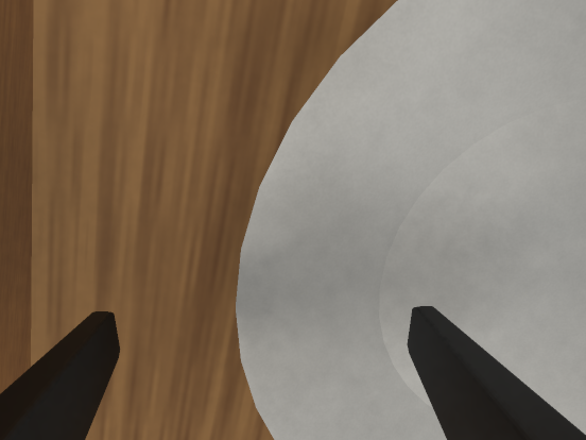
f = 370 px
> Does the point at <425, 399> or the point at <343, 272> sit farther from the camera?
The point at <425, 399>.
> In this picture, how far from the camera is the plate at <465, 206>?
~11.7 cm.
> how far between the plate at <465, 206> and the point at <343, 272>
~4.2 cm.
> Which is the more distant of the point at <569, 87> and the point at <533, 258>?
The point at <533, 258>.
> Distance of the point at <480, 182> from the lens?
~11.4 cm.
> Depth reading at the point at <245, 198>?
~11.4 cm.
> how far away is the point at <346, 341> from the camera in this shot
~12.5 cm.
